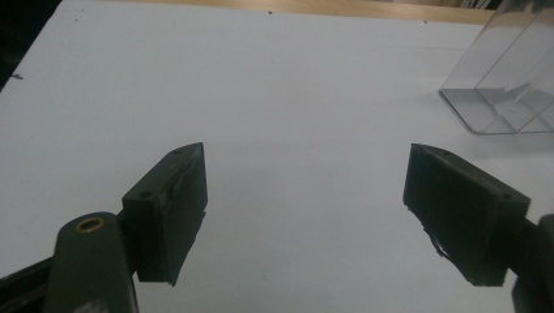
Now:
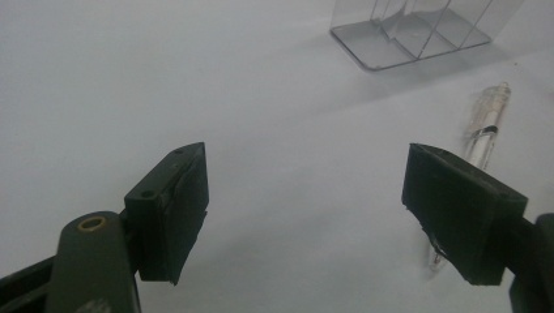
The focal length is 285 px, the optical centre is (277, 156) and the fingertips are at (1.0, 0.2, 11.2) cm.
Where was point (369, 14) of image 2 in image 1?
[475, 84]
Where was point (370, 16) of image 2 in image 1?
[475, 85]
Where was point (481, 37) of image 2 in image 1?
out of view
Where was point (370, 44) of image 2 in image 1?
[476, 111]
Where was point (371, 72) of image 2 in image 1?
[475, 135]
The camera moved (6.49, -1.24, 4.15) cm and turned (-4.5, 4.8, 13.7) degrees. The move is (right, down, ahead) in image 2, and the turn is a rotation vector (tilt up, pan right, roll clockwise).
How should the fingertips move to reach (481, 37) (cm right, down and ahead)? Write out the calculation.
Same point in image 1: out of view, so can't triangulate
Depth by eye ≈ 22.0 cm
Right of the camera ≈ 16.0 cm
Down from the camera ≈ -9.4 cm
From the fingertips = (right, down, depth) - fingertips = (16.0, -9.4, 22.0) - (1.0, 0.2, 11.2) = (15.0, -9.6, 10.8) cm
Would the fingertips close on that exact spot? no
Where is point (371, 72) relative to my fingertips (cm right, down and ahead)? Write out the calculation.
Same point in image 1: (475, 135)
Lens distortion: small
Corrected for the turn = (475, 135) rotated by (4.5, -4.8, -13.7) degrees = (432, 72)
Shift in x = 432 - 371 = 61 px
Pixels from centre = 432 - 277 = 155 px
Depth = (focal length · move right - pixels from centre · move ahead) / shift = (285 · 6.49 - 155 · 4.15) / 61 = (1849.65 - 643.25) / 61 = 1206.4 / 61 = 19.8 cm
Right of the camera = (x - centre x) · depth / focal length = (371 - 277) · 19.8 / 285 = 6.5 cm
Down from the camera = (y - centre y) · depth / focal length = (72 - 156) · 19.8 / 285 = -5.8 cm
From the fingertips = (right, down, depth) - fingertips = (6.5, -5.8, 19.8) - (1.0, 0.2, 11.2) = (5.5, -6.0, 8.6) cm
Would the fingertips close on that exact spot? no
